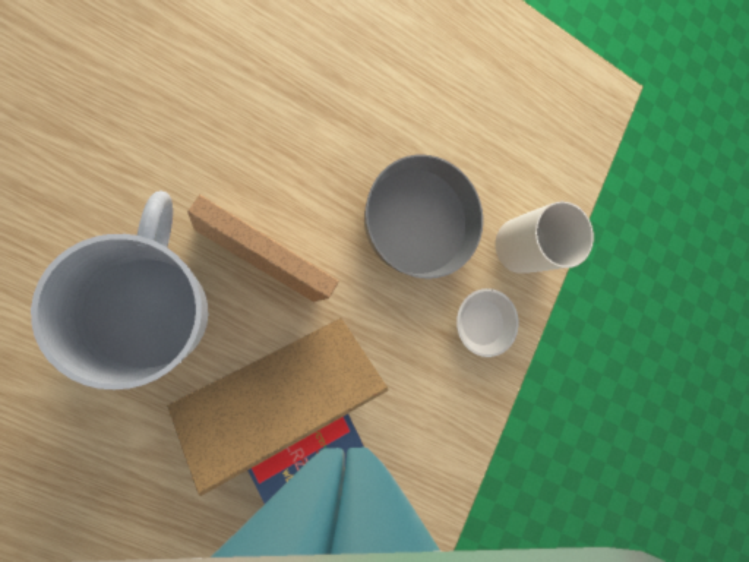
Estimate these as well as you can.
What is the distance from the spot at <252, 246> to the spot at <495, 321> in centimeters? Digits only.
22.8
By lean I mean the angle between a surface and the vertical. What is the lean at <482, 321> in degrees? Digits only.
90
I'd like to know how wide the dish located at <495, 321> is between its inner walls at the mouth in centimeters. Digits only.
5.4
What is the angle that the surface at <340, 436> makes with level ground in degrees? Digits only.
0
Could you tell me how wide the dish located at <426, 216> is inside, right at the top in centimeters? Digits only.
9.9
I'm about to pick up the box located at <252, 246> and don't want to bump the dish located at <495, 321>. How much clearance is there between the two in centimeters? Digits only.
11.6
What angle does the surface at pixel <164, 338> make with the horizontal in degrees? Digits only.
0
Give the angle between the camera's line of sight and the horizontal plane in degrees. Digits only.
74
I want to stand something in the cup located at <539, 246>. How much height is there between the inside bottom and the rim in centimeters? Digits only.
6.1
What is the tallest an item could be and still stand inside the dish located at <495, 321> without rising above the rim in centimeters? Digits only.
1.0
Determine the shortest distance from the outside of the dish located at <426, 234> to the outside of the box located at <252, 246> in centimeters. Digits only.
4.9
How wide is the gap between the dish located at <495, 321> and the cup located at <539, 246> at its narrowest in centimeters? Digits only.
2.6
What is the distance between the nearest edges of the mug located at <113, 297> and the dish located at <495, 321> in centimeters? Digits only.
20.1
